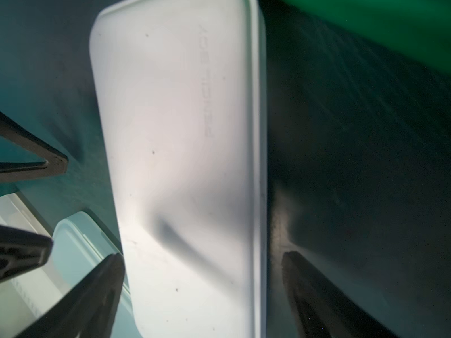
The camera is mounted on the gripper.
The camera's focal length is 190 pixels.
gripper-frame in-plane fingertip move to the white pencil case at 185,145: left: 0.3 inches, up: 2.2 inches
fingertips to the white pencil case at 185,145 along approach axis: 0.6 inches
